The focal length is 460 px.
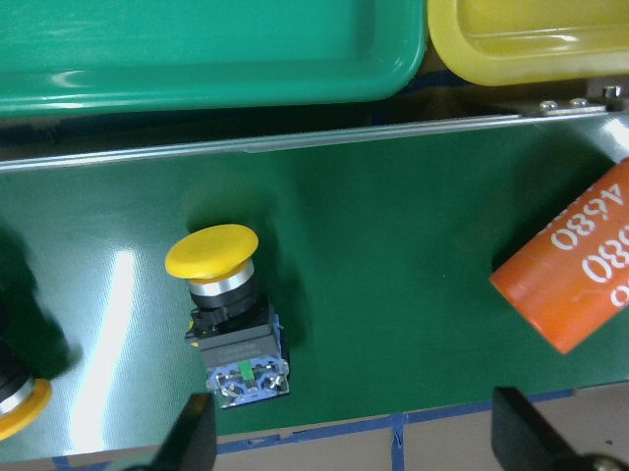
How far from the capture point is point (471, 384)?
24.5 cm

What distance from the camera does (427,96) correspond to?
260mm

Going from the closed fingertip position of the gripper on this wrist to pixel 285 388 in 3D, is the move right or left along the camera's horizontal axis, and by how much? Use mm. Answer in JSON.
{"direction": "left", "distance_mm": 25}

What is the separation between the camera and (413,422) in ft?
1.135

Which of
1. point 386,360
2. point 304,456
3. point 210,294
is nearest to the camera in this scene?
point 210,294

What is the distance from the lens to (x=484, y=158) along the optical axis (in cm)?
20.4

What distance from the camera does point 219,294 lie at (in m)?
0.183

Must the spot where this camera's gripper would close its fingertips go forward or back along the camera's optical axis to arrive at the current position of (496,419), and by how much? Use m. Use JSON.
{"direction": "back", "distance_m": 0.020}

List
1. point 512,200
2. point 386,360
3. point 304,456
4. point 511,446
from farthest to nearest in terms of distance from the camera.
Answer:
point 304,456 > point 386,360 > point 512,200 > point 511,446

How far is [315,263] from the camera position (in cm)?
21.4

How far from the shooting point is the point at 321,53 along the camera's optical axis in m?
0.244

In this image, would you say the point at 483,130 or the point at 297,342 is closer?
the point at 483,130

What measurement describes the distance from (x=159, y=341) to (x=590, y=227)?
0.202 meters

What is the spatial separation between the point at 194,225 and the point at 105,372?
9.0 cm

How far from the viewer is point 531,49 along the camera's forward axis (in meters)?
0.235

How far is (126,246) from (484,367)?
0.189 metres

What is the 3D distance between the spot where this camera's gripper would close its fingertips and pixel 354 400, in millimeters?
86

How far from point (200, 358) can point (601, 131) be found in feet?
0.709

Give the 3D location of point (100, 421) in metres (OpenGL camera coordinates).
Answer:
(-0.111, -0.096, -0.234)

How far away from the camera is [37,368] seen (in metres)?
0.220

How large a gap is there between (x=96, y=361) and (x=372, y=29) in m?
0.219

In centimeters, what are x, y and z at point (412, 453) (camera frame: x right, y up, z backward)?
(7.5, -17.1, -35.6)

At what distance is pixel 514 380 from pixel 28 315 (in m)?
0.246

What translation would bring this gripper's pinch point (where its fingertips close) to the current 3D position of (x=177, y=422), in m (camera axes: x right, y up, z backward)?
(-0.050, 0.006, 0.035)

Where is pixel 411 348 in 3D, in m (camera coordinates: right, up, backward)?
(0.049, -0.058, -0.235)

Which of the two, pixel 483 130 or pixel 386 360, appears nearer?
pixel 483 130
